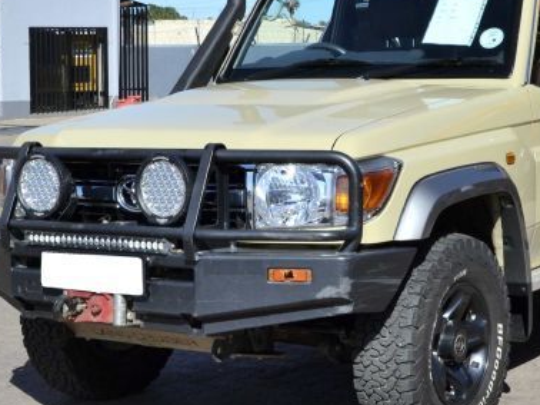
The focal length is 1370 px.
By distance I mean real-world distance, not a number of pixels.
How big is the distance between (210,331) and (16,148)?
1.22m

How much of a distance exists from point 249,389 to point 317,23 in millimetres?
1801

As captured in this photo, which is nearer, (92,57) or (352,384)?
(352,384)

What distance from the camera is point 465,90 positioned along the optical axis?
577 cm

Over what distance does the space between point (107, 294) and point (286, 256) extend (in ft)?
2.41

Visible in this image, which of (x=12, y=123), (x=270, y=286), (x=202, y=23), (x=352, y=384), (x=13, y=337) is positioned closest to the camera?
(x=270, y=286)

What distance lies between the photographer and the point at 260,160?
193 inches

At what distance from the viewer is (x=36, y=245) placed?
538 centimetres

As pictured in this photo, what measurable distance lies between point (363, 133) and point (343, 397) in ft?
5.96

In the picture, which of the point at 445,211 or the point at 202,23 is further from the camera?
the point at 202,23

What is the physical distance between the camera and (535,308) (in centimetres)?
828

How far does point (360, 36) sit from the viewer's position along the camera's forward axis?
6.46 m

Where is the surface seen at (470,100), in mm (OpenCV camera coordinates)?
(815, -412, 5546)

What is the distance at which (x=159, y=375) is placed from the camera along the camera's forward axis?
683 centimetres

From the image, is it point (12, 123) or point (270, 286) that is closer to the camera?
point (270, 286)

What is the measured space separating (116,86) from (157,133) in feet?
92.8

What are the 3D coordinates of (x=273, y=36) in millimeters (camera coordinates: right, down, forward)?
(17, -820, 6791)

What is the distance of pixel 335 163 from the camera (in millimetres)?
4805

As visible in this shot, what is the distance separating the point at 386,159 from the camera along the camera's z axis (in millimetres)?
4966

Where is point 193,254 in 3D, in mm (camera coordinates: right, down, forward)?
(-271, 182, 4923)

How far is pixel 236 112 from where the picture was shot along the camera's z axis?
552 centimetres

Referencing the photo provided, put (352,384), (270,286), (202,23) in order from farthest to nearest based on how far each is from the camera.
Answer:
(202,23) > (352,384) > (270,286)

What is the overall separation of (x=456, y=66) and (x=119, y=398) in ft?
7.10
